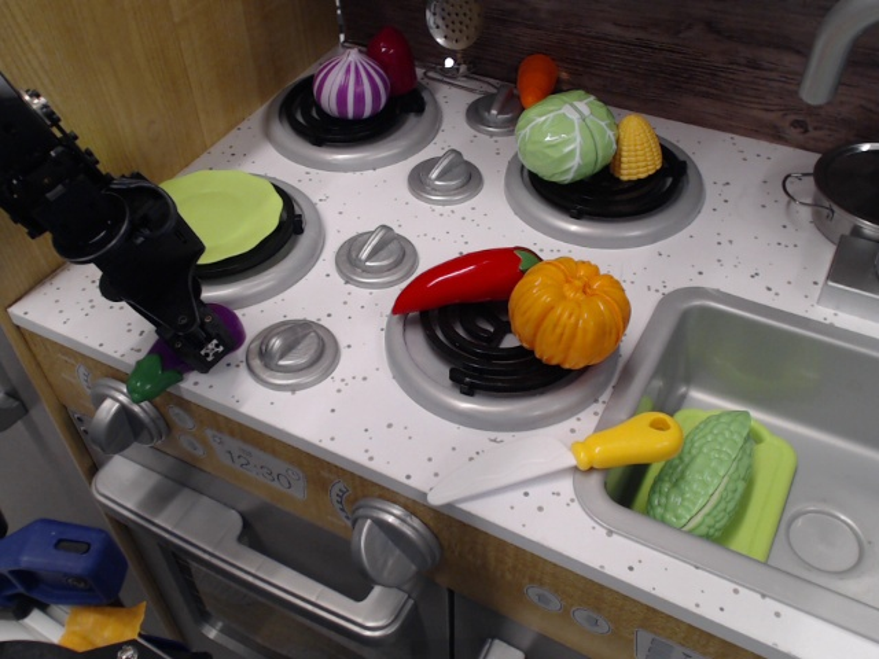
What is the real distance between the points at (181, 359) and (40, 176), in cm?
11.6
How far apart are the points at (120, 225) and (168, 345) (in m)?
0.068
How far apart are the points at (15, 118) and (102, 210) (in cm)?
7.8
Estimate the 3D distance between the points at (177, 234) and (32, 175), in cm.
7.2
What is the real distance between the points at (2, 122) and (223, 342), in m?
0.178
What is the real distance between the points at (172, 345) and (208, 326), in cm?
2.1
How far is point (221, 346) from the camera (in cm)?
47.1
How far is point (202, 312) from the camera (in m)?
0.435
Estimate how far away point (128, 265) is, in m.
0.413
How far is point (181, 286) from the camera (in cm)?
42.8
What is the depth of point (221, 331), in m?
0.453
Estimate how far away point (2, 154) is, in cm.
32.8
